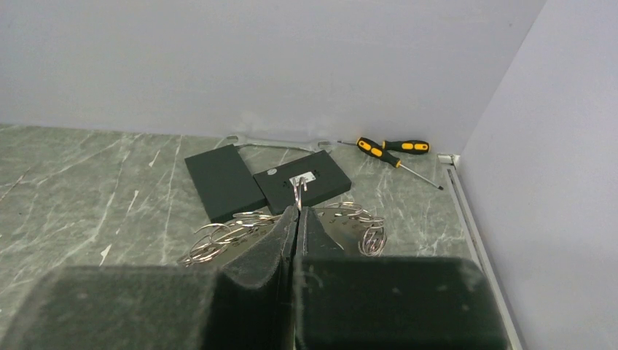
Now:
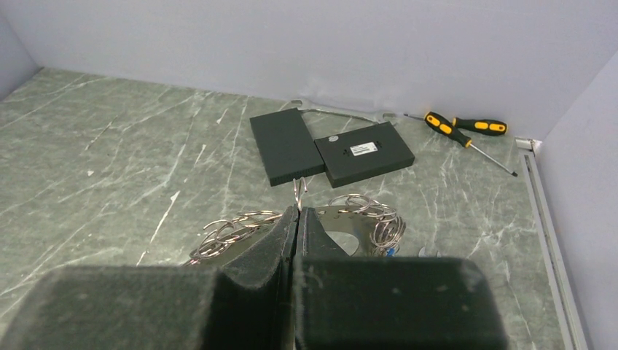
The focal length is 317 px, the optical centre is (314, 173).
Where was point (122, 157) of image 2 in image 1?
[39, 214]
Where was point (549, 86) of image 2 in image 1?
[457, 108]
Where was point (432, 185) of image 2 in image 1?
[370, 207]
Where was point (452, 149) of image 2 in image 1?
[384, 170]
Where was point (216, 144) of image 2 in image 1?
[150, 188]
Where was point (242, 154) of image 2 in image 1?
[179, 197]
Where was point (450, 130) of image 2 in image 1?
[381, 153]
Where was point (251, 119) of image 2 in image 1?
[186, 160]
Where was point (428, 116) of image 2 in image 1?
[360, 141]
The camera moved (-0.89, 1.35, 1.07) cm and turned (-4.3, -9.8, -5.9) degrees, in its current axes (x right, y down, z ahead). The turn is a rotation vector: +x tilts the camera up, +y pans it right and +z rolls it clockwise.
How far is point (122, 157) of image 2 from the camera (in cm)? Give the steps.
Match in image 1: (39, 214)
Lens distortion: small
Corrected for the turn = (39, 214) rotated by (4.3, 9.8, 5.9) degrees = (122, 164)
Parallax in y = 164 - 157 = 7 px, too small to triangulate
Depth ~ 59.8 cm
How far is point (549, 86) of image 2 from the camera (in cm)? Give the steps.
Match in image 1: (457, 108)
Lens distortion: small
Corrected for the turn = (457, 108) rotated by (4.3, 9.8, 5.9) degrees = (540, 95)
Parallax in x = 540 - 549 = -9 px, too small to triangulate
Depth ~ 55.3 cm
